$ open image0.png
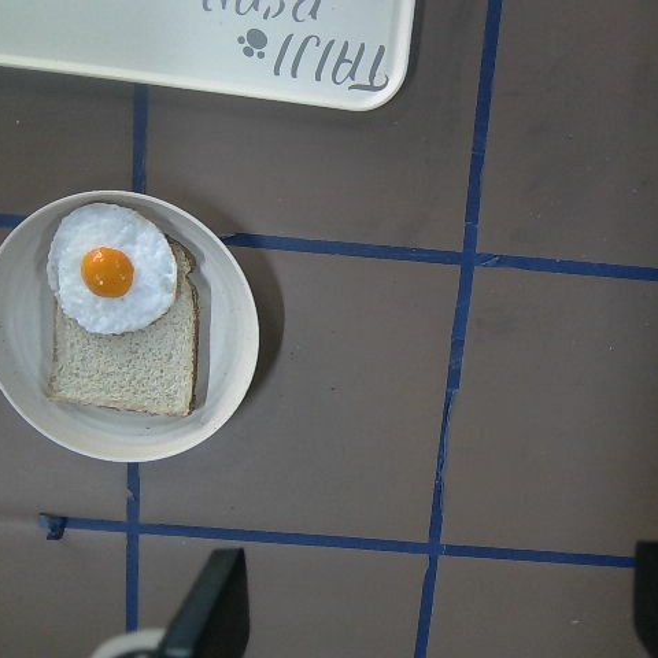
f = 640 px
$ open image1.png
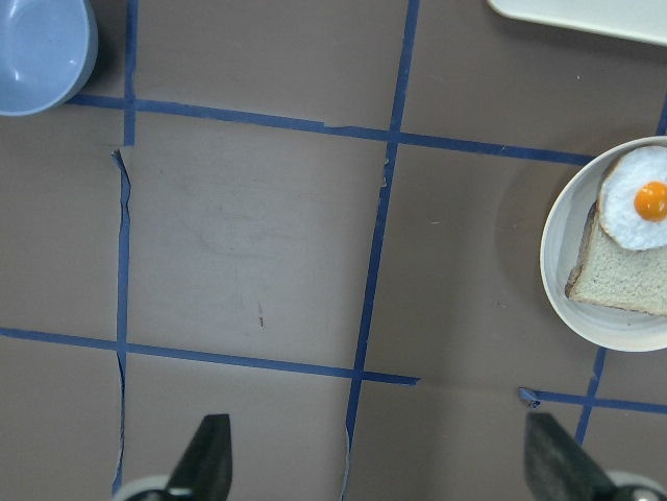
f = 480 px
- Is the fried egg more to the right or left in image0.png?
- left
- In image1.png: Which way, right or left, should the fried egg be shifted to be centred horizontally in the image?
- left
